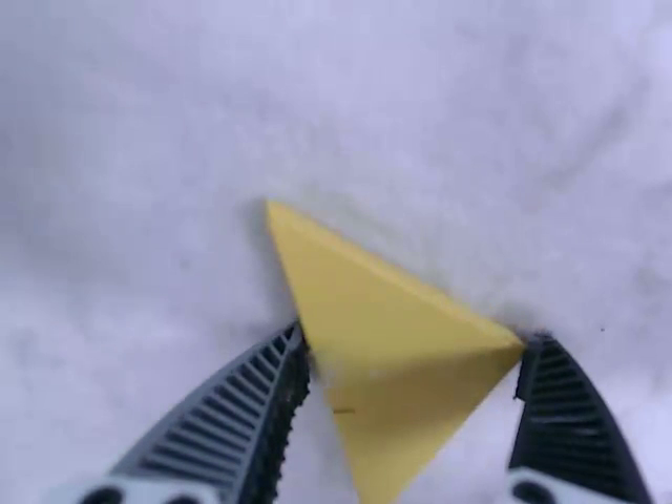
From the viewpoint of this photo, the yellow triangle at column 395, row 373 is 11.4 centimetres away.
Straight-line distance, the yellow triangle at column 395, row 373 to the spot at column 650, row 250: 6.5 centimetres.
From the lens, the spot at column 80, row 87 is about 9.4 centimetres away.
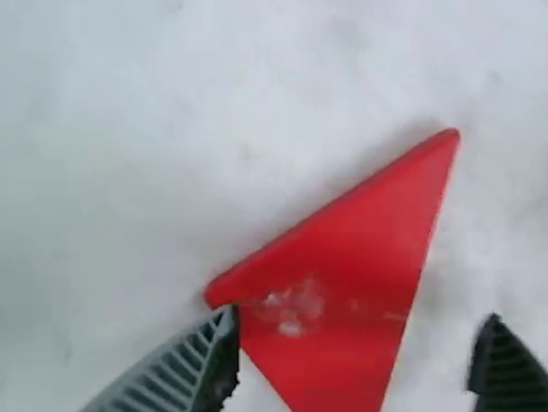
From the viewpoint of this photo, the spot at column 462, row 369 is 13.3 centimetres away.
Straight-line distance, the red triangle at column 341, row 300 to the spot at column 437, row 345: 3.2 centimetres.
From the lens, the red triangle at column 341, row 300 is about 11.9 centimetres away.
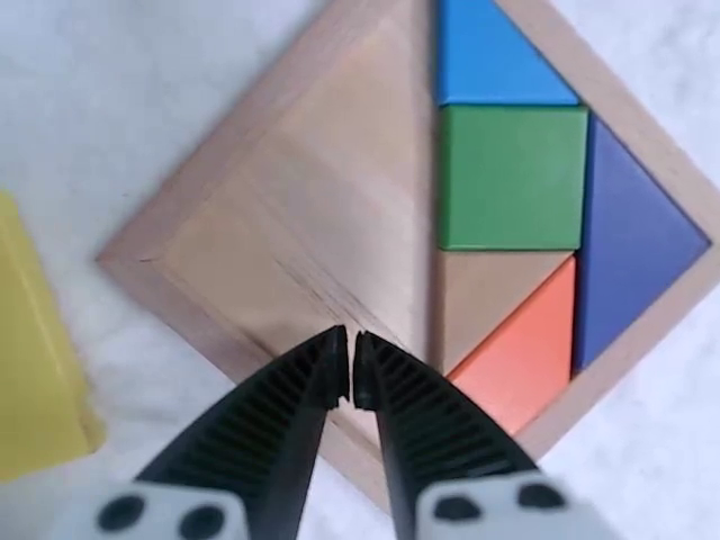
From the viewpoint of this photo, the purple triangle at column 636, row 241 is 13.0 centimetres away.
Straight-line distance, the orange triangle at column 512, row 360 to the square wooden tray at column 306, row 203: 6.7 centimetres.
From the lens, the green square at column 512, row 173 is about 12.5 centimetres away.
